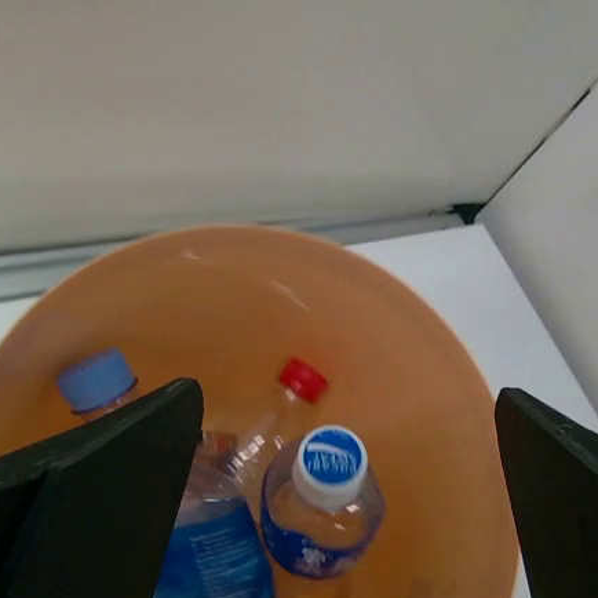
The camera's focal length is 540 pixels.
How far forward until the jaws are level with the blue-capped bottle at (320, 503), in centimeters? 3.0 centimeters
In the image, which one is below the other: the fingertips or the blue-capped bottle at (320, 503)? The blue-capped bottle at (320, 503)
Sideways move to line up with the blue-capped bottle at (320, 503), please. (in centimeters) Left: 1.9 centimeters
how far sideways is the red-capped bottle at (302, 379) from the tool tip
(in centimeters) Left: 3.8 centimeters
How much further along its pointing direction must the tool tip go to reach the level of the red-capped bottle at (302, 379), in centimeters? 12.1 centimeters
